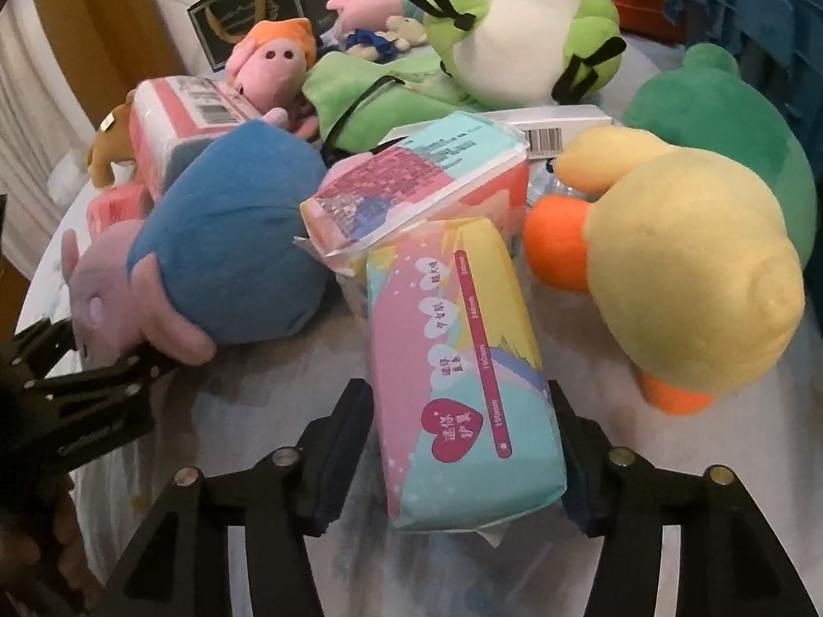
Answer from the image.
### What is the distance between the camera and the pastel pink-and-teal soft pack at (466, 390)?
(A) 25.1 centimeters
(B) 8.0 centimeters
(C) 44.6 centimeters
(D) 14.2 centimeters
(B)

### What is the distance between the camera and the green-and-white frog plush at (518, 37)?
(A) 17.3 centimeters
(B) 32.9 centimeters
(A)

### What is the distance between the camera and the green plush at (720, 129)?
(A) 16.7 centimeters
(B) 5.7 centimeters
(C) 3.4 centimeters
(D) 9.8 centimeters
(D)

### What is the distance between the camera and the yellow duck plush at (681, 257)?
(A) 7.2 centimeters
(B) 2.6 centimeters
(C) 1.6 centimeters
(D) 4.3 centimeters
(A)

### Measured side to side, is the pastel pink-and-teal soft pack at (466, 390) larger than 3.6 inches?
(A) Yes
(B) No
(B)

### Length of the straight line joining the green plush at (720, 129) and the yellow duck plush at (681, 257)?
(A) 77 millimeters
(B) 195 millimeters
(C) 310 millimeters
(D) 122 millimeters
(A)

